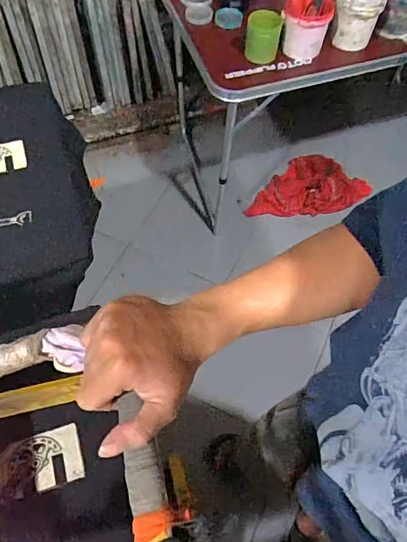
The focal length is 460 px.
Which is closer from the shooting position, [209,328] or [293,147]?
[209,328]

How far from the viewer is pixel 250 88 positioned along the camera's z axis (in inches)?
47.44

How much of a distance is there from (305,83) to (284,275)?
0.95 meters

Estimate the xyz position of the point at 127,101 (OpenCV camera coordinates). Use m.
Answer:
(-0.311, -0.693, 1.883)

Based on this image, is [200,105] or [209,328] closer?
[209,328]

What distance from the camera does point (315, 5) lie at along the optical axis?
1.16 m

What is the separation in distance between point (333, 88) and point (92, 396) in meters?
1.56

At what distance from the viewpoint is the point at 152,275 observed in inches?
66.91

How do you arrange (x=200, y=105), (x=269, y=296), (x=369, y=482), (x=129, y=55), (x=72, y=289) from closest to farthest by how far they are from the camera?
(x=369, y=482)
(x=269, y=296)
(x=72, y=289)
(x=129, y=55)
(x=200, y=105)

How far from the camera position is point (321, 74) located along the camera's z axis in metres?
1.22

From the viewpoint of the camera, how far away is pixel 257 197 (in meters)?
1.75

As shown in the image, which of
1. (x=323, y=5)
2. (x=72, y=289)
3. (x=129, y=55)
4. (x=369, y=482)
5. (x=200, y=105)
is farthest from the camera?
(x=200, y=105)

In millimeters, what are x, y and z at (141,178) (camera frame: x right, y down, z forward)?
(-236, -353, 1757)

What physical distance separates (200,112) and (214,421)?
1235 millimetres

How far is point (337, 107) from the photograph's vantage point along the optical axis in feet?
5.72

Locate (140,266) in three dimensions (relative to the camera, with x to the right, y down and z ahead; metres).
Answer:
(-0.228, -0.018, 1.669)

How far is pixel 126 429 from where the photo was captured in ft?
1.14

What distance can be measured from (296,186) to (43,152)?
1193mm

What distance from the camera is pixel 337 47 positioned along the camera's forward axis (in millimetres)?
1249

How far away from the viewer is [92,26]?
1.57 metres

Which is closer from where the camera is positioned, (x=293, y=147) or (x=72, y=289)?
(x=72, y=289)

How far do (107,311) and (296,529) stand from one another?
3.844 ft

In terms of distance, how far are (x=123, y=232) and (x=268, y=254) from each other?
1.828 feet
